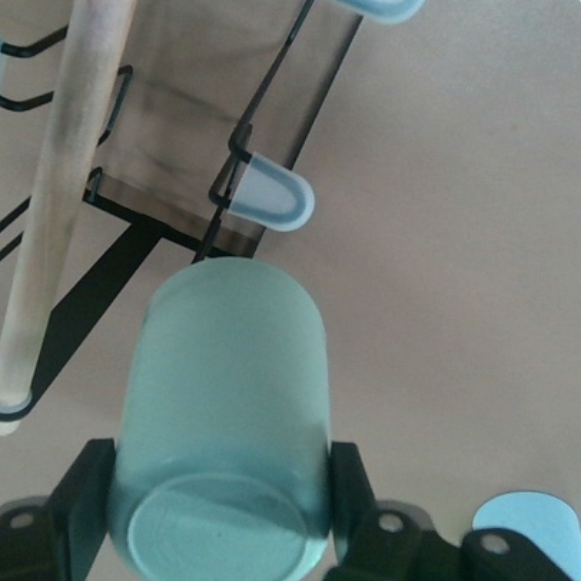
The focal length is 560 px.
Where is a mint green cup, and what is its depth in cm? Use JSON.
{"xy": [219, 494], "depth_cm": 12.6}
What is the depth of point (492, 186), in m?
0.309
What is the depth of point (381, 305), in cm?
35.7
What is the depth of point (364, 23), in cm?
28.1
